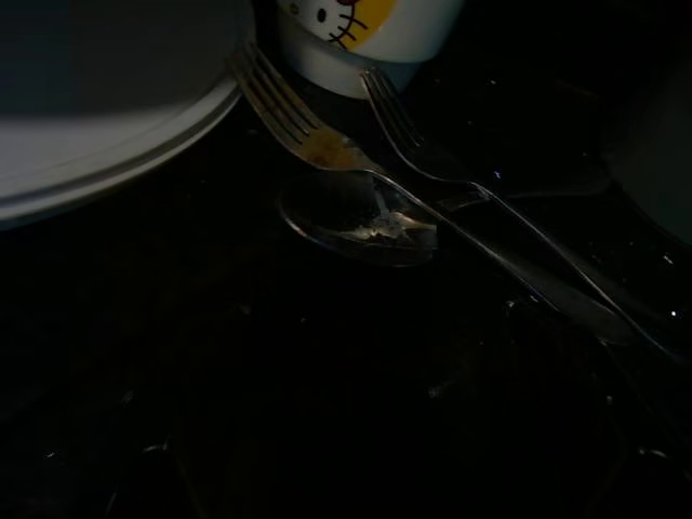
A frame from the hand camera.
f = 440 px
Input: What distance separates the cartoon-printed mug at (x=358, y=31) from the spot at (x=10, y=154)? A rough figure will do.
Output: Estimated: 0.13 m.
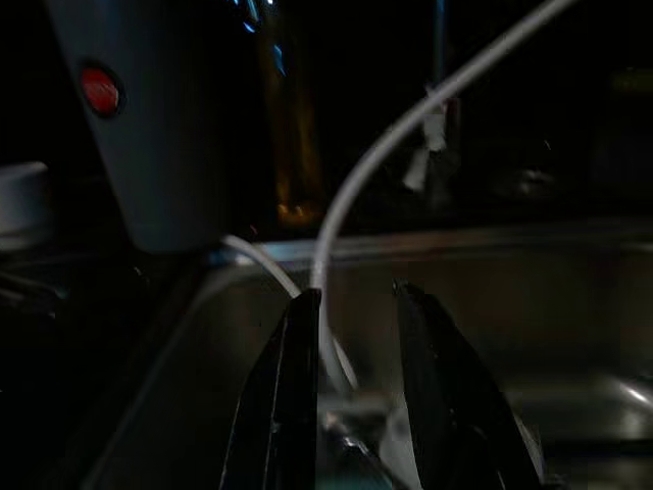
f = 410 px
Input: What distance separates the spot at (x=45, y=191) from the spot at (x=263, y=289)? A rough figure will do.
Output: Estimated: 0.28 m.
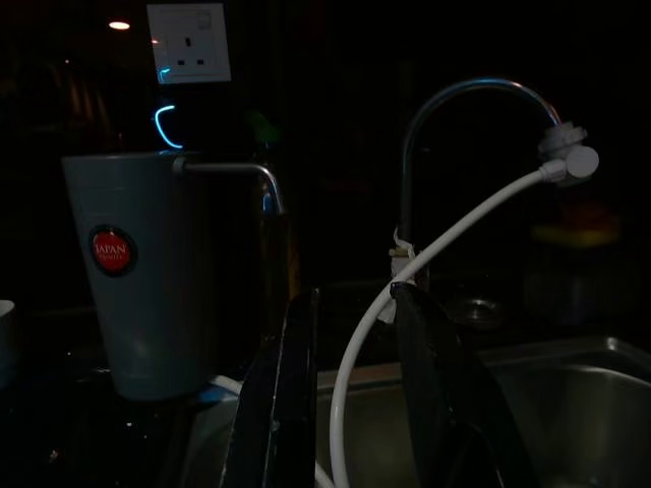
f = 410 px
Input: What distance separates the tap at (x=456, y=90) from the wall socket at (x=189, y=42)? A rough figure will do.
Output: Estimated: 0.30 m.
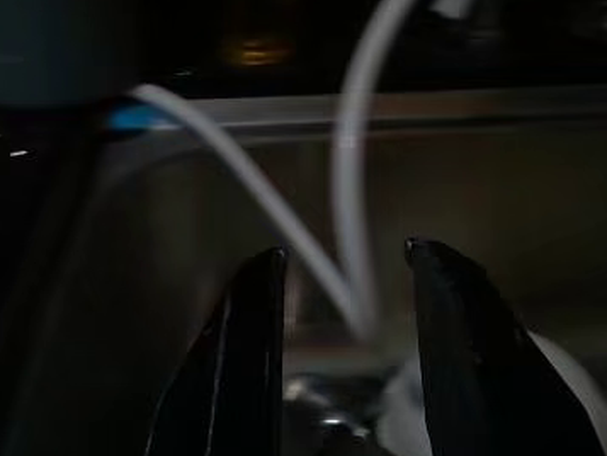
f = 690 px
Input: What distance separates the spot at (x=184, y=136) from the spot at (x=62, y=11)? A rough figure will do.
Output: Estimated: 0.10 m.
